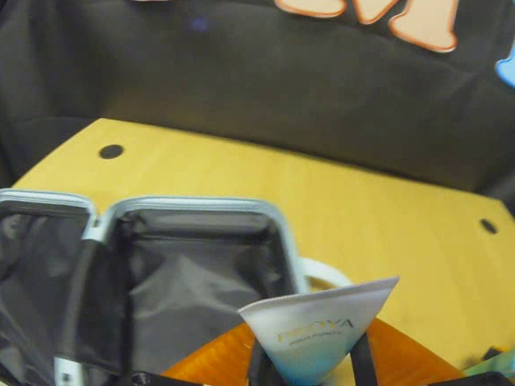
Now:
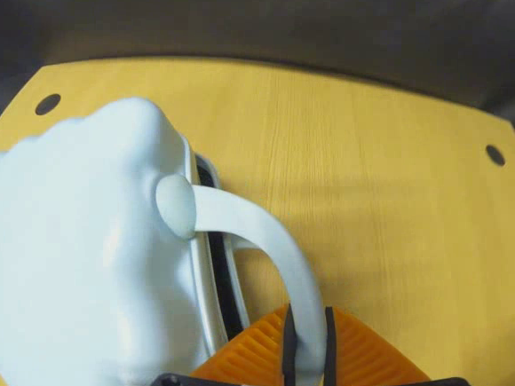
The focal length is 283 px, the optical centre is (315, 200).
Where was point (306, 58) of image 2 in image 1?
[332, 151]
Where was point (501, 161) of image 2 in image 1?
[494, 231]
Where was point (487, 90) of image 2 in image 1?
[476, 175]
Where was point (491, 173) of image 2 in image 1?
[487, 240]
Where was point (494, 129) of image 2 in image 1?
[486, 206]
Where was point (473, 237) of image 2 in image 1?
[477, 289]
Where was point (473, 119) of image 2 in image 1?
[468, 200]
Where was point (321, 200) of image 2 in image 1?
[350, 258]
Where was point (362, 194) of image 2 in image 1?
[382, 255]
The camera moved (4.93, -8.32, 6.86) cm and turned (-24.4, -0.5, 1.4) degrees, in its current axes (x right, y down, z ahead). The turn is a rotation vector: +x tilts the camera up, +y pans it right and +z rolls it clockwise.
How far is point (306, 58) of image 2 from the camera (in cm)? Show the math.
Same point in image 1: (332, 151)
Lens distortion: too large to triangulate
Depth ≈ 42.5 cm
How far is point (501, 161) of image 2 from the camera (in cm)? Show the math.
Same point in image 1: (494, 231)
Lens distortion: too large to triangulate
Depth ≈ 50.4 cm
